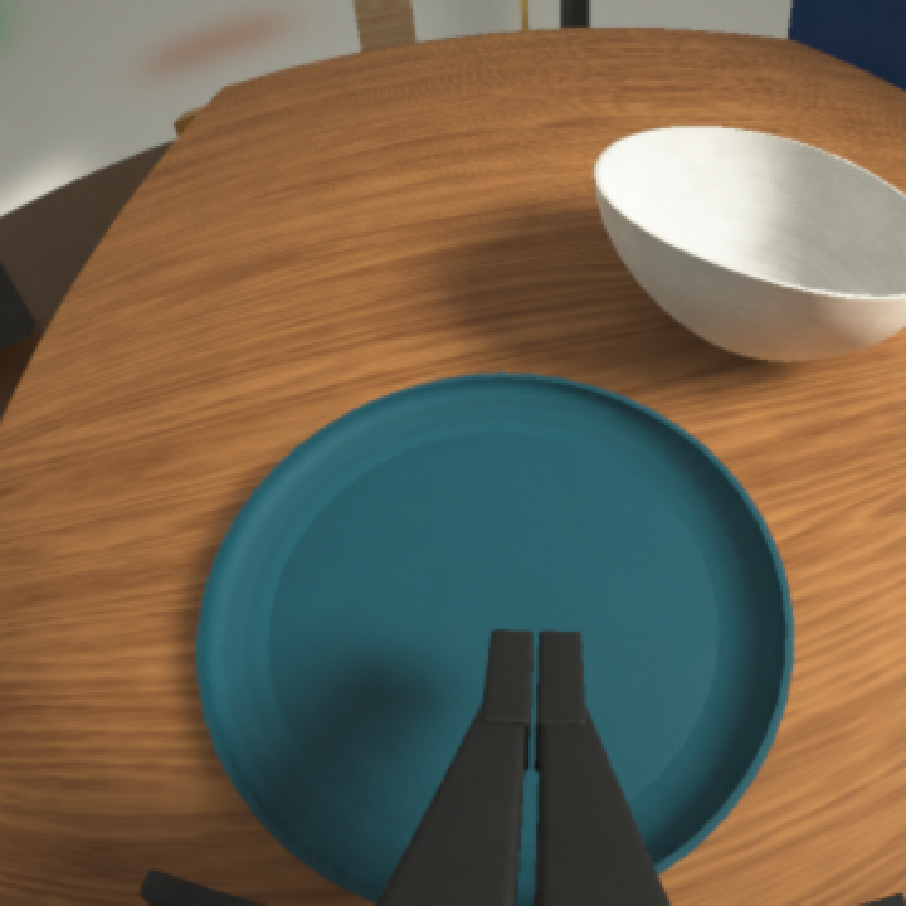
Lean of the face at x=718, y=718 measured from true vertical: 75 deg
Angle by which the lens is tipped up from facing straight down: 40 deg
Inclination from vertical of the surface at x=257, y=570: 71 deg
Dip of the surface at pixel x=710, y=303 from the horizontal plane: 70 deg
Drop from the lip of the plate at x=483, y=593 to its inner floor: 1.1cm
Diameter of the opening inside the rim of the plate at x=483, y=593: 17.4cm
